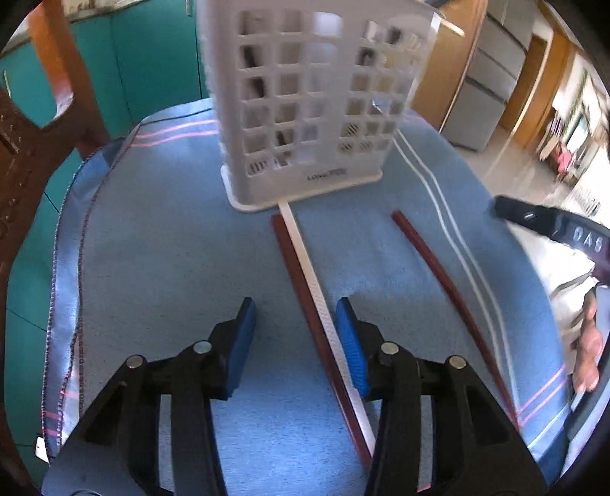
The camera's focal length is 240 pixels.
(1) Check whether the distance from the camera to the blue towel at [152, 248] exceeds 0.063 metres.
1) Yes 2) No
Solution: 1) Yes
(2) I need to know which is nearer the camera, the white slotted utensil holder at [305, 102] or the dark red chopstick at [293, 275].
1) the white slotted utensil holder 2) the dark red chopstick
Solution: 1) the white slotted utensil holder
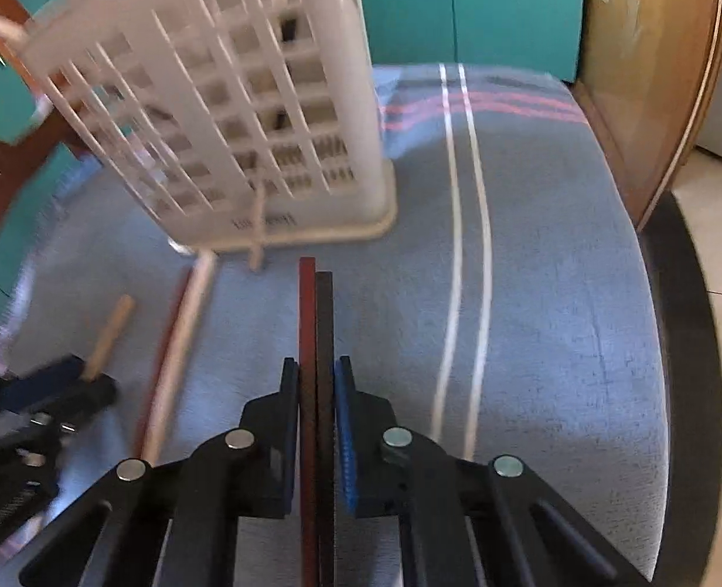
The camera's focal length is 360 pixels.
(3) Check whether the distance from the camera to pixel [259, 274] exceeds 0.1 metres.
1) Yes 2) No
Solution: 1) Yes
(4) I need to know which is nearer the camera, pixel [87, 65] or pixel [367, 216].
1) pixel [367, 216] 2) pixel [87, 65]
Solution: 2) pixel [87, 65]
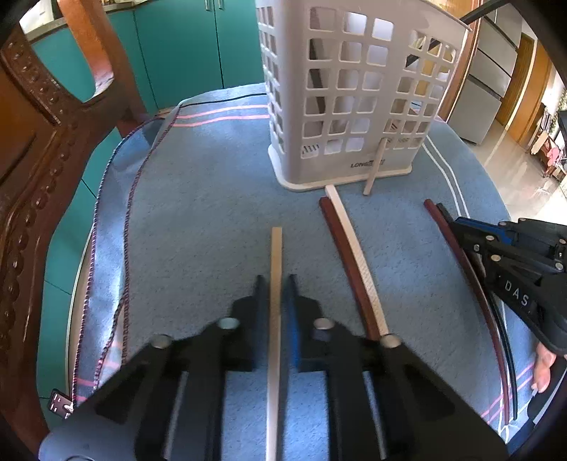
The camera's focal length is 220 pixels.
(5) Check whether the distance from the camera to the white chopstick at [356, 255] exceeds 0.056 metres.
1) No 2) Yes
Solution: 2) Yes
